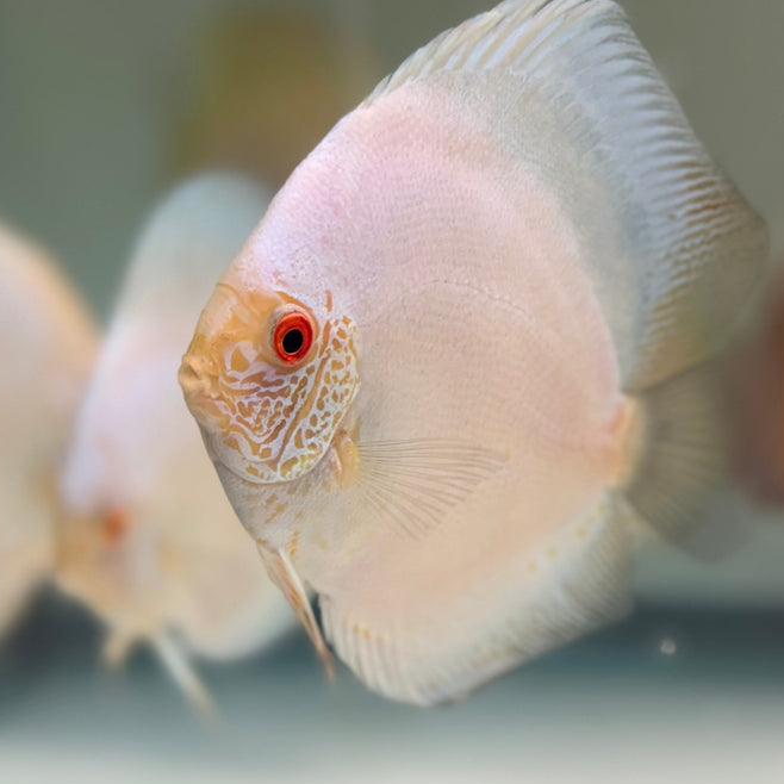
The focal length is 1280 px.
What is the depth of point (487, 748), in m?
0.492
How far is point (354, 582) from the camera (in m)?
0.231
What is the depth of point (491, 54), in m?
0.238
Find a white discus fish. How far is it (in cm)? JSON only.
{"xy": [478, 346], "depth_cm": 23.9}
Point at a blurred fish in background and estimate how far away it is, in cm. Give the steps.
Position in the image: (160, 460)
Opposite edges: (179, 187), (187, 695)
Size in pixels = √((187 − 179)² + (695 − 187)²) = 508 px
True size ≈ 14.7 cm
Depth = focal length × true size / size in pixels = 1280 × 14.7 / 508 = 37.0 cm
